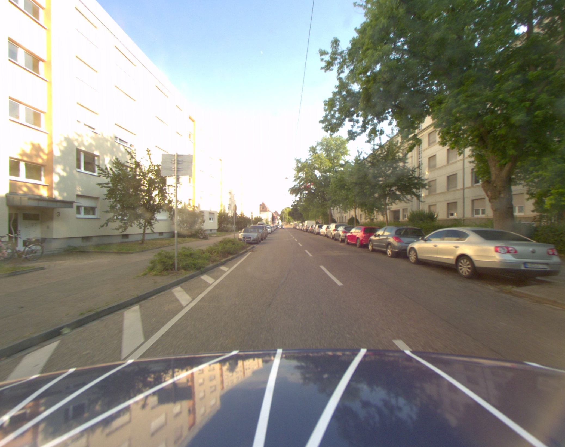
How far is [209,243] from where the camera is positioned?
21.5 m

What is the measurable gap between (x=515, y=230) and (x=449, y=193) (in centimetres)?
1824

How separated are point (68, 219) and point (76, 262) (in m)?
4.82

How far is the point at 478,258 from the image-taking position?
6.53 meters

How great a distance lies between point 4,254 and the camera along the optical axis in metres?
8.31

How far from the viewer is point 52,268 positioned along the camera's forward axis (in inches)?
361

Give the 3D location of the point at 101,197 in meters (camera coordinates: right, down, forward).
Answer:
(-11.98, -1.69, 16.25)

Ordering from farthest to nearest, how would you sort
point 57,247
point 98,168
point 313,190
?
point 313,190
point 98,168
point 57,247

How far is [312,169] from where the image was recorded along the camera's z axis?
49564 millimetres

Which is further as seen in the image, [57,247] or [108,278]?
[57,247]

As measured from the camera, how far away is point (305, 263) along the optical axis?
10.8m

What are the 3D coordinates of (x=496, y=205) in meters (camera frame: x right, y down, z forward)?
(9.77, -0.83, 11.48)

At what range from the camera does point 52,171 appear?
512 inches

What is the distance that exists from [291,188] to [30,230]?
43737 mm

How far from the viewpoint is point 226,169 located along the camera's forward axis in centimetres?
5300

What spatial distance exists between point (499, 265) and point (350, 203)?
1043 inches

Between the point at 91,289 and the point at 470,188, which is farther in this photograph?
the point at 470,188

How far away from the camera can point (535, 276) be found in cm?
582

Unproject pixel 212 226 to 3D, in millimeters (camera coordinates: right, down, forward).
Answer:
(-10596, 530, 37071)

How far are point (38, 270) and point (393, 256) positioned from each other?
1376cm

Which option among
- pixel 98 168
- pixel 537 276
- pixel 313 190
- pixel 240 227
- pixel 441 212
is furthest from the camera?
pixel 240 227

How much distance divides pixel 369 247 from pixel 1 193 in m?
18.1

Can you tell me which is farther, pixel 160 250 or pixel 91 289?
pixel 160 250
